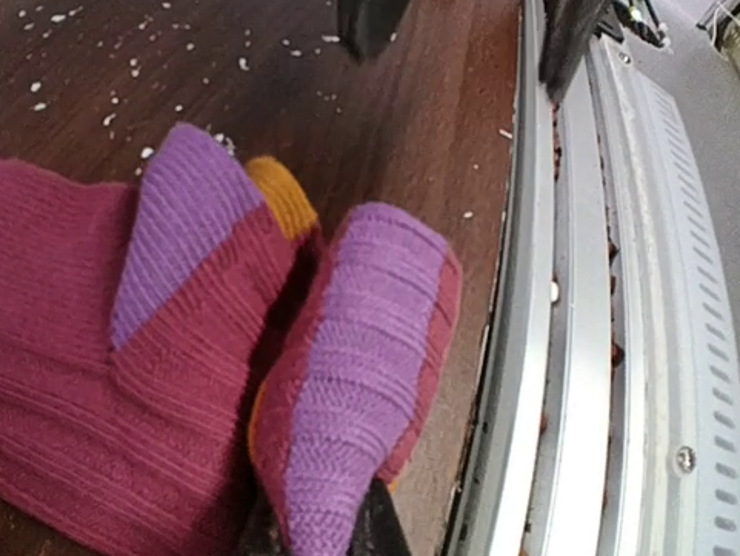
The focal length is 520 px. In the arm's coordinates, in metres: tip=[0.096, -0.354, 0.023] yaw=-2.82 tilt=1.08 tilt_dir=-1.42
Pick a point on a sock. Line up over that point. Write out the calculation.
Sock: at (345, 398)
Going straight down, the gripper lands at: (321, 500)
Gap right in the image ≈ -0.003 m
Gap up in the image ≈ 0.015 m
Image right, in the arm's axes = (cos(yaw), sin(yaw)) = (cos(-2.82), sin(-2.82)) = (-0.949, -0.316)
Image up, in the arm's axes = (-sin(yaw), cos(yaw)) = (0.316, -0.949)
Move = gap right · image right + gap up · image up = -0.003 · (-0.949, -0.316) + 0.015 · (0.316, -0.949) = (0.008, -0.013) m
Goal = tip + move = (0.096, -0.354) + (0.008, -0.013) = (0.104, -0.367) m
Distance to move = √(0.008² + (-0.013)²) = 0.015 m
Lined up already (within 0.02 m)? 0.015 < 0.02, so yes
